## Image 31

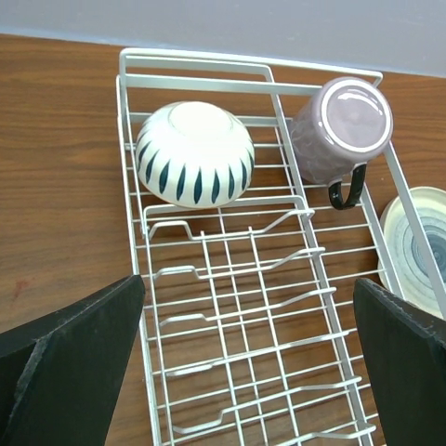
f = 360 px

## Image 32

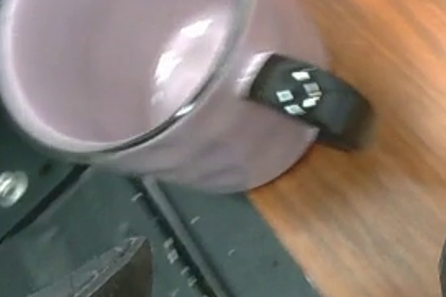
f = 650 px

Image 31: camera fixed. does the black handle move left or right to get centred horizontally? left
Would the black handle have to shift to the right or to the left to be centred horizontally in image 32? left
